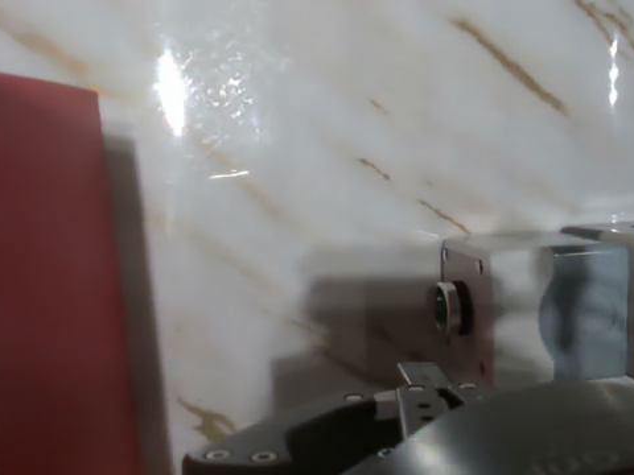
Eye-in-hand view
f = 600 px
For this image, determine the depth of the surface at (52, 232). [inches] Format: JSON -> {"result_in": 11.2}
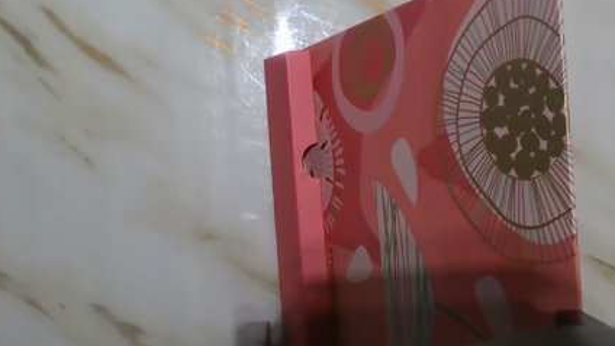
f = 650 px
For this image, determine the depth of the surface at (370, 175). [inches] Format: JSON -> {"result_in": 13.7}
